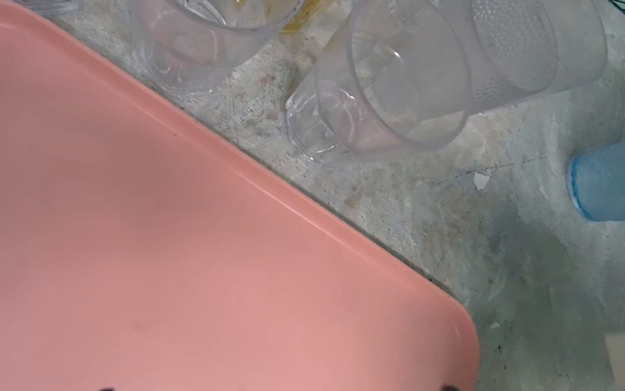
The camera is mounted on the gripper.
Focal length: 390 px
Prompt: depth of the surface at (236,353)
(in centimeters) A rough figure will do.
Response: 22 centimeters.

Prompt: depth of the surface at (388,361)
(in centimeters) A rough figure will do.
Response: 27 centimeters.

Prompt: depth of the surface at (521,301)
(in centimeters) A rough figure will do.
Response: 35 centimeters.

Prompt: depth of the surface at (497,383)
(in centimeters) A rough figure will do.
Response: 32 centimeters.

Prompt: depth of the surface at (304,132)
(in centimeters) A rough figure will do.
Response: 25 centimeters.

